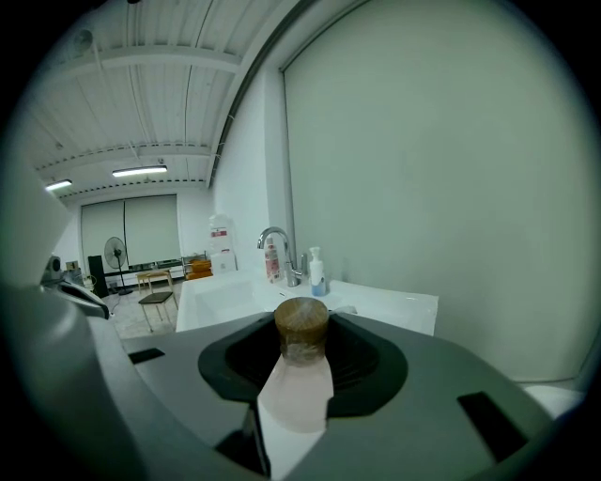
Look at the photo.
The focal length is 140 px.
What's the camera's distance to the brown wooden cap located at (300, 324)?
[A] 0.081 m
[B] 0.175 m
[A] 0.081 m
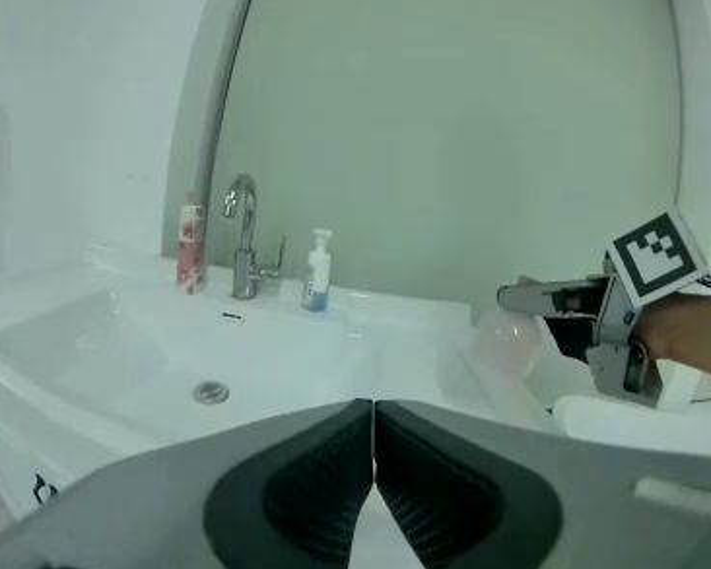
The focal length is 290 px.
What's the camera's distance to the bottle located at (507, 344)?
[A] 0.296 m
[B] 1.173 m
[C] 0.469 m
[D] 0.741 m
[A] 0.296 m
